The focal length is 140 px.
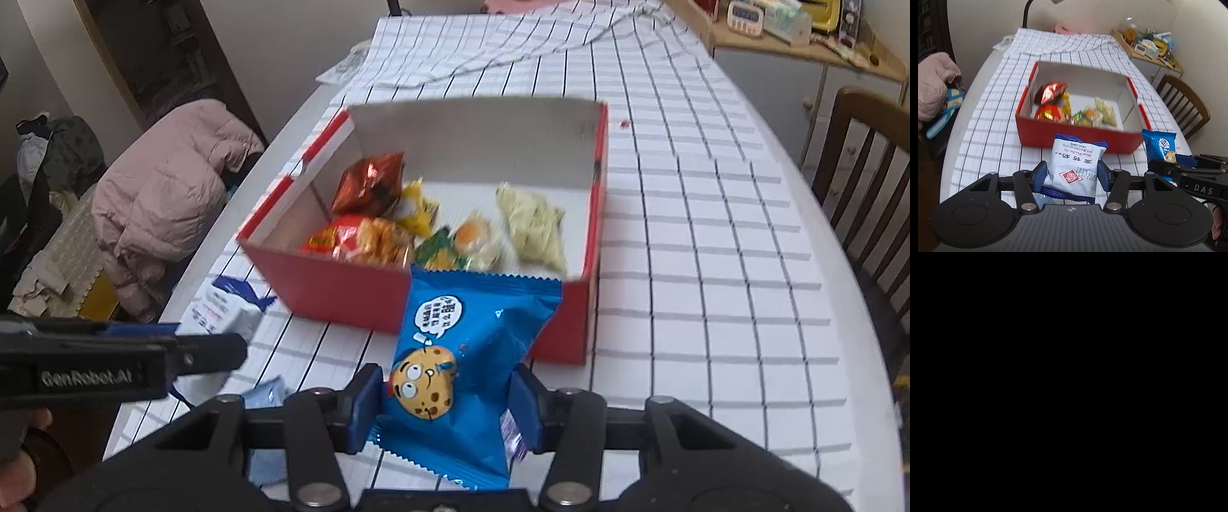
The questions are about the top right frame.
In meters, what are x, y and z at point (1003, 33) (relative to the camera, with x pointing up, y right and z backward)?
(0.674, -0.480, -0.772)

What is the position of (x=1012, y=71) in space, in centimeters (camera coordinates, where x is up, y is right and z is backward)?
(22.4, -23.0, -49.7)

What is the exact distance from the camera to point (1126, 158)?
1.152 ft

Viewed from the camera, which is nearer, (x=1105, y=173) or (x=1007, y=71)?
(x=1105, y=173)

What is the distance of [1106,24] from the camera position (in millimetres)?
849

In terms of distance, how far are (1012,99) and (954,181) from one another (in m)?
0.287

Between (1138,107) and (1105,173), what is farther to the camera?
(1138,107)

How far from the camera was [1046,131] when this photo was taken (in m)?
0.271

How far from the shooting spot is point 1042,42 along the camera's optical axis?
27.14 inches

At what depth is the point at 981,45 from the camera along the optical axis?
794 millimetres

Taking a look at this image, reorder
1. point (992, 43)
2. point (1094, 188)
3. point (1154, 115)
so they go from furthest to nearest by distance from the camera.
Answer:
point (992, 43) → point (1154, 115) → point (1094, 188)

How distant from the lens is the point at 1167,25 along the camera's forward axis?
81.8 centimetres

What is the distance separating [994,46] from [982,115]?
514 millimetres

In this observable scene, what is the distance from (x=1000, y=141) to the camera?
320 mm

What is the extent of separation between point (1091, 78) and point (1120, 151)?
227 millimetres

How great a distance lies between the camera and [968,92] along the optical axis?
0.400 meters

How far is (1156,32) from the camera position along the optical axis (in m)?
0.885

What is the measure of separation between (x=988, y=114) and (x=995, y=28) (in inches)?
31.98

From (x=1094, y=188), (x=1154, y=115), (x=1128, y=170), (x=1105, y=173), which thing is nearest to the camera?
(x=1105, y=173)

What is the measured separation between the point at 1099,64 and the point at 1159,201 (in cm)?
68.0

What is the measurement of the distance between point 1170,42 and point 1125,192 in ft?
4.448

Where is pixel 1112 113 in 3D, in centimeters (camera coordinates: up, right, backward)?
(4.2, 10.9, -37.8)

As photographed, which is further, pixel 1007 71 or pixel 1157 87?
pixel 1157 87
